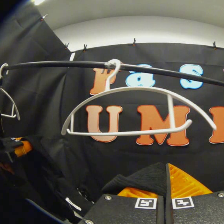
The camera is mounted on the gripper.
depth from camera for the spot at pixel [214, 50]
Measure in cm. 74.1 cm
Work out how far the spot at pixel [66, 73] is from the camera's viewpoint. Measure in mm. 1130 mm
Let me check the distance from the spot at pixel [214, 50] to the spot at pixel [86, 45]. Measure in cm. 138.1 cm
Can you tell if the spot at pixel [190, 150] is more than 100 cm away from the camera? no
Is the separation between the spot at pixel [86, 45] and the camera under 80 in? yes
